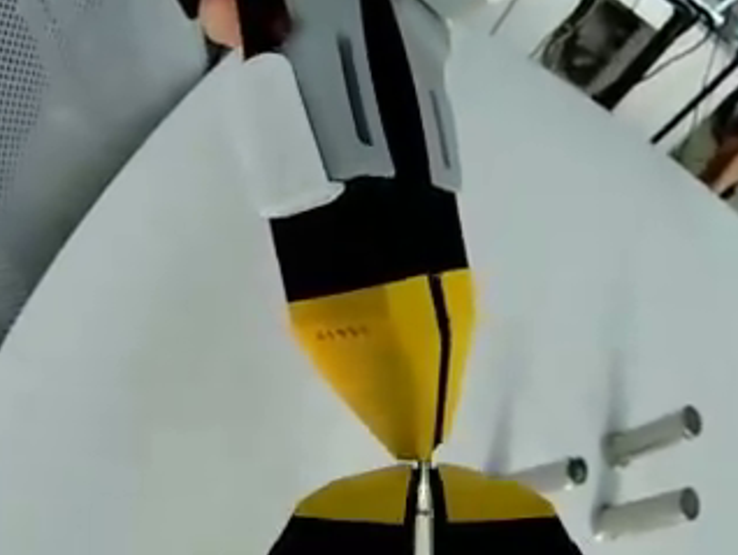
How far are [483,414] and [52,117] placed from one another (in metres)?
0.29

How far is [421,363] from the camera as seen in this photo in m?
0.10

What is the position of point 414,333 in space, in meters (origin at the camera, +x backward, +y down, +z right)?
(-0.105, 0.012, 0.010)

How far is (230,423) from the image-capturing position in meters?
0.20

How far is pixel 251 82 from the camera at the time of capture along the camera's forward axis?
87 mm

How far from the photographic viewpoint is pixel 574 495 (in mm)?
246

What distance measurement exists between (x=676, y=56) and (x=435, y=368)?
215.8 cm

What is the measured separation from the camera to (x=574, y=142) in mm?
436

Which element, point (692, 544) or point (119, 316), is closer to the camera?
point (119, 316)

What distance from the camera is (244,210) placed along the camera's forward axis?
0.850 feet

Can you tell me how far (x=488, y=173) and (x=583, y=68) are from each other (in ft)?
7.41

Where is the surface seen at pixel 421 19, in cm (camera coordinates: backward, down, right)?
(-13.4, -7.8, 1.5)

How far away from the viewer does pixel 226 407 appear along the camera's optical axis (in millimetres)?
206

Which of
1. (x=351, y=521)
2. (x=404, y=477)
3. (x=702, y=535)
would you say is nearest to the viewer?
(x=351, y=521)

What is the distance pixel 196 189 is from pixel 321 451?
150mm

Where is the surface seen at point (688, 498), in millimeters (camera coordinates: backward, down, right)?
(-194, 115, 159)

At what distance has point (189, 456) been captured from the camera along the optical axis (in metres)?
0.19

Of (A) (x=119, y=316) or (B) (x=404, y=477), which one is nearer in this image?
(B) (x=404, y=477)

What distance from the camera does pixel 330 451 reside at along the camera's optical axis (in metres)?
0.21

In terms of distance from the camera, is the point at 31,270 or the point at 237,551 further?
the point at 31,270

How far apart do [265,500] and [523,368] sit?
0.17 metres

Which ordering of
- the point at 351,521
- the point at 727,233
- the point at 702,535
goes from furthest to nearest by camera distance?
the point at 727,233
the point at 702,535
the point at 351,521

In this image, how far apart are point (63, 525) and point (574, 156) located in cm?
46.8
